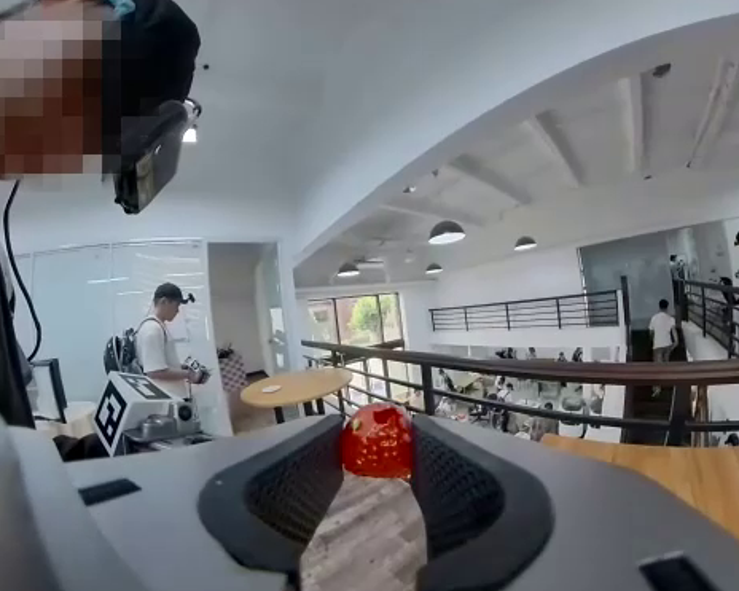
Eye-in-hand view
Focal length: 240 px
(1) Report the point-to-point distance between the surface at (x=360, y=190) and the surface at (x=583, y=250). I need it in m.
Solution: 4.03
(2) Any idea how far the surface at (x=402, y=204) is from the surface at (x=292, y=343), in m?
Solution: 2.41
(3) How long would a straight line from the surface at (x=478, y=125) to the surface at (x=570, y=320) be, in m?
Solution: 4.17
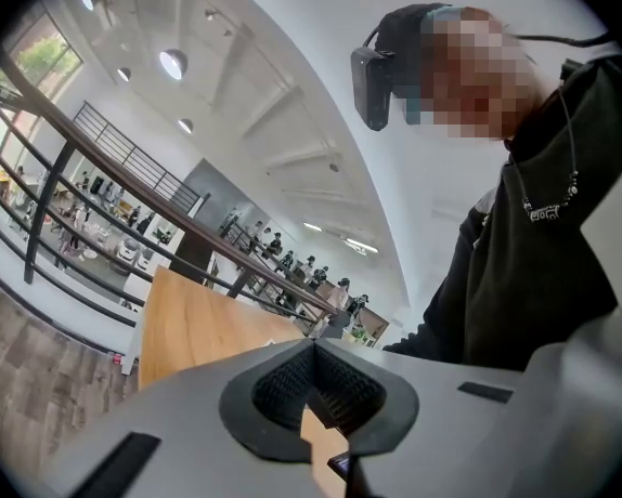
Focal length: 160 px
(4) Report the point-to-point distance between the surface at (x=206, y=152) and the surface at (x=209, y=181). I need it in m.
Solution: 0.72
(5) Any idea how far the surface at (x=204, y=195) is from the surface at (x=202, y=159), in m?
Solution: 0.88
(6) How long would a straight line from the surface at (x=190, y=197) to the surface at (x=202, y=149) be, in m?
Solution: 1.17
